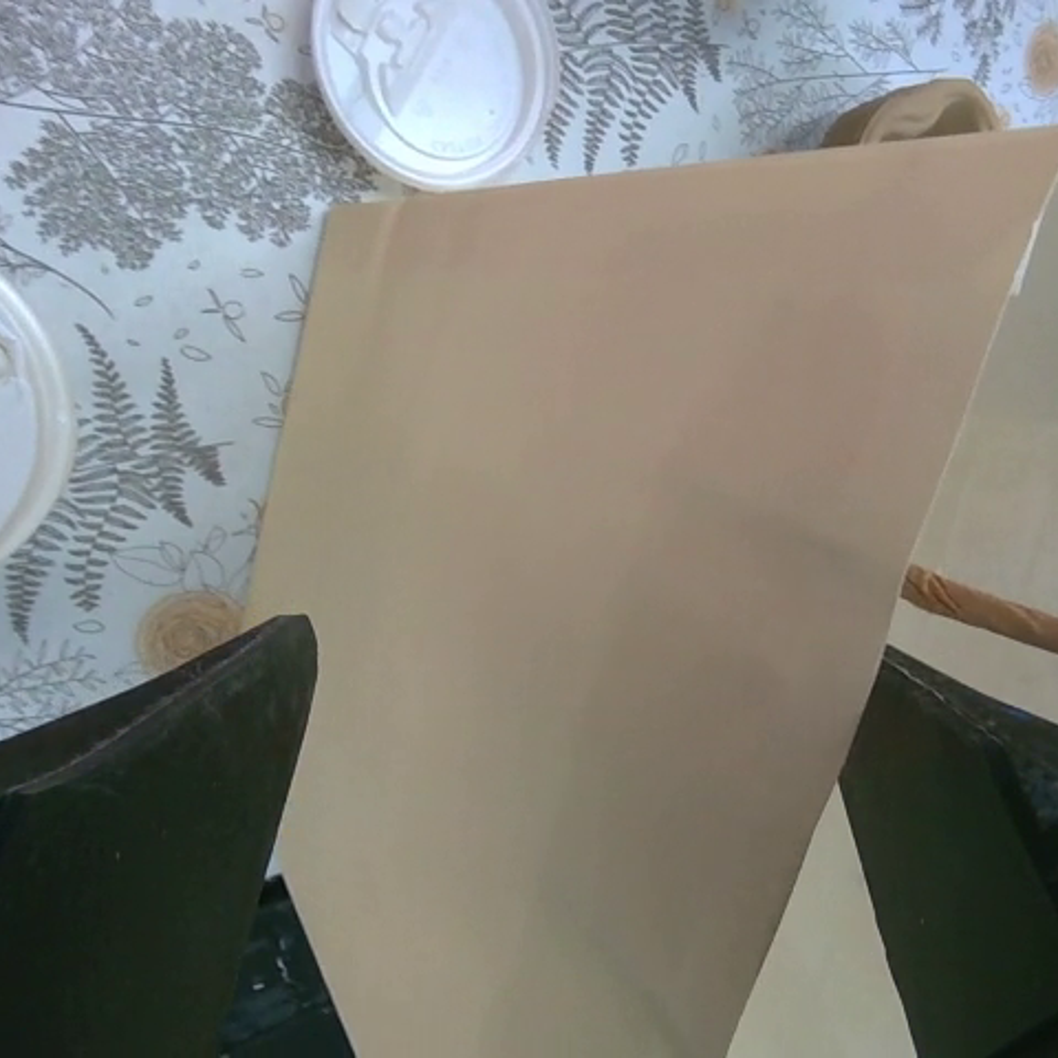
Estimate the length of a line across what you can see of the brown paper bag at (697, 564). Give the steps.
Actual size ≈ 14.4 cm
Opposite edges: (653, 173), (746, 999)
Apparent size = √((746 − 653)² + (999 − 173)²) = 831 px
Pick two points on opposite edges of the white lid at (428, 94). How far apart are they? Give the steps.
Actual size ≈ 8.7 cm
Opposite edges: (325, 94), (554, 94)
Apparent size = 554 − 325 = 229 px
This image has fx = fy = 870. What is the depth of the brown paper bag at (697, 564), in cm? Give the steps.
Depth = focal length × actual size / apparent size = 870 × 14.4 / 831 = 15.1 cm
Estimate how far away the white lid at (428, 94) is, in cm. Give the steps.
Depth = focal length × actual size / apparent size = 870 × 8.7 / 229 = 33.1 cm
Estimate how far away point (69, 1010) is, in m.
0.079
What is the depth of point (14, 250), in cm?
27.4
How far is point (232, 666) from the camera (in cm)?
11.6
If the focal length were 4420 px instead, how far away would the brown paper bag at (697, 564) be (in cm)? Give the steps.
Depth = focal length × actual size / apparent size = 4420 × 14.4 / 831 = 76.6 cm
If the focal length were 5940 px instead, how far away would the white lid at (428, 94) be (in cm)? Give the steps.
Depth = focal length × actual size / apparent size = 5940 × 8.7 / 229 = 225.7 cm
